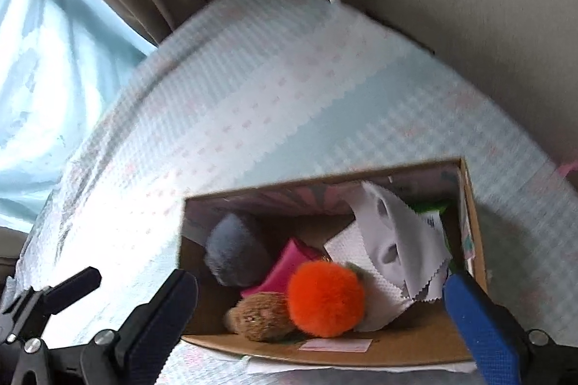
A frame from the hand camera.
[request] Edge to edge, how wide is the orange pompom seen at x=324, y=292? [m]
[reply] around 0.068 m
[request] At what distance from the camera does the brown plush seen at x=259, y=316 appear? [m]
[reply] around 0.259 m
[request] Work out how far the orange pompom seen at x=324, y=292 is from the cardboard box seen at x=311, y=211. [m]
[reply] around 0.119 m
